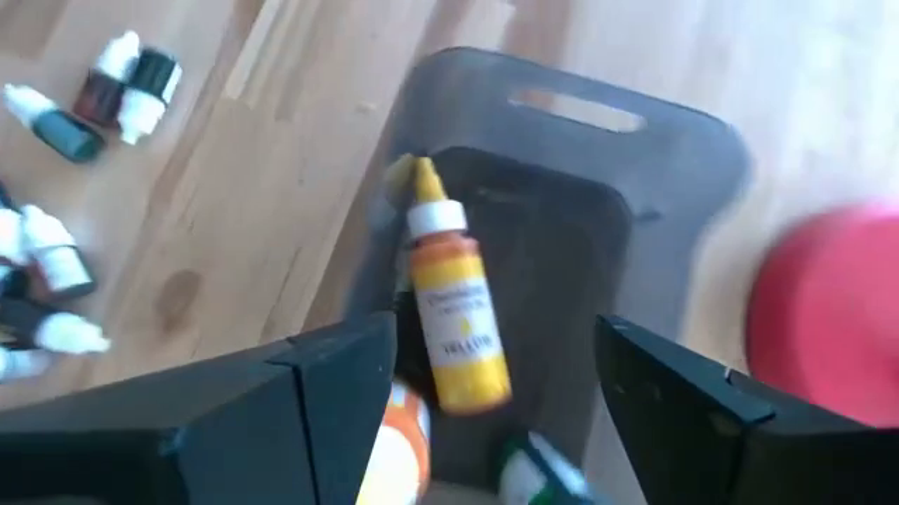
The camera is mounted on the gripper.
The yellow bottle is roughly 0.03 m across.
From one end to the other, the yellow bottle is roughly 0.12 m.
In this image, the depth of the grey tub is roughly 0.26 m.
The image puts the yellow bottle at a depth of 0.20 m.
